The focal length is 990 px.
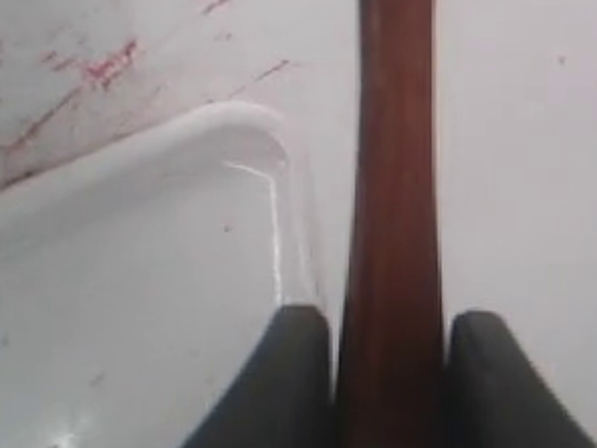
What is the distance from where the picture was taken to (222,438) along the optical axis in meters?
0.090

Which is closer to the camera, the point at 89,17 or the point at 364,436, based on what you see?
the point at 364,436

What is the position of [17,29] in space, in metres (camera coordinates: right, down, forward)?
(-0.064, -0.045, 0.234)

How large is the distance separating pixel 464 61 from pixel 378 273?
0.808 feet

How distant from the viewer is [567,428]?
0.295 feet

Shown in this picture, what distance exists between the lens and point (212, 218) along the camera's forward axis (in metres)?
0.290

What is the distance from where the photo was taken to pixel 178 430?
31.0 centimetres

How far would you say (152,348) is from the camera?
293 mm

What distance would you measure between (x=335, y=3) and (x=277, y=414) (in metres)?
0.217

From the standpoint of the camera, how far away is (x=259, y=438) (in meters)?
0.090

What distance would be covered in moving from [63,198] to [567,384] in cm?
29.3

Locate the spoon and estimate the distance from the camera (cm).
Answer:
[394,21], 10.3 cm

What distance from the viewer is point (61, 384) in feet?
0.910

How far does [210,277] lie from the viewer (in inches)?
11.72

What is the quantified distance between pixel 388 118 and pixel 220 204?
0.613 ft

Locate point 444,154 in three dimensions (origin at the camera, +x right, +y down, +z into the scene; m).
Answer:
(0.052, -0.025, 0.349)

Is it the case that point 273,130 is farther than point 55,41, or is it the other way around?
point 273,130

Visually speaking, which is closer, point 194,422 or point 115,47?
point 115,47

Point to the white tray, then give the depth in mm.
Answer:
(17, 402), 270 mm
